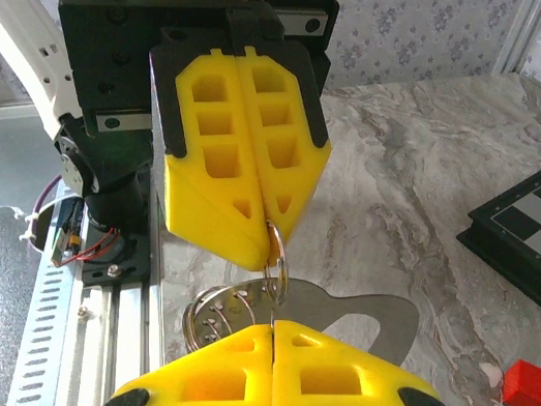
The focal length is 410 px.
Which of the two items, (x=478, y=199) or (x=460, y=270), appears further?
(x=478, y=199)

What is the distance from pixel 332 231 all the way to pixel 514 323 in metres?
0.208

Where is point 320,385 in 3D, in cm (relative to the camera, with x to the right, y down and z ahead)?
(0.9, 3.3, 7.4)

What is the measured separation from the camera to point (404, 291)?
1.411ft

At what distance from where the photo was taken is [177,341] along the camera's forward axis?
38.5cm

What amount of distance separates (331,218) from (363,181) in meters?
0.086

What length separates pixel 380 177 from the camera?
0.560 meters

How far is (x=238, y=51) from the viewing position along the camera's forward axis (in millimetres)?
127

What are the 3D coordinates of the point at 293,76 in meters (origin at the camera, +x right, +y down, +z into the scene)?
(0.007, -0.041, 0.129)

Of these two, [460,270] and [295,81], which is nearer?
[295,81]

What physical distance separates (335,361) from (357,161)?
53.2 centimetres

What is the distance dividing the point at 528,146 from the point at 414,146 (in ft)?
0.592

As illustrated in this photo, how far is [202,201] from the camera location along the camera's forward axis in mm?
111

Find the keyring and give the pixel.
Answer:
[275, 258]

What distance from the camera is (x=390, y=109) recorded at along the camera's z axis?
68.7 centimetres

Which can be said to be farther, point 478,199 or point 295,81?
point 478,199

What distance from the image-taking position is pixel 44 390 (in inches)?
13.81

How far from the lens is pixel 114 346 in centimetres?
38.1
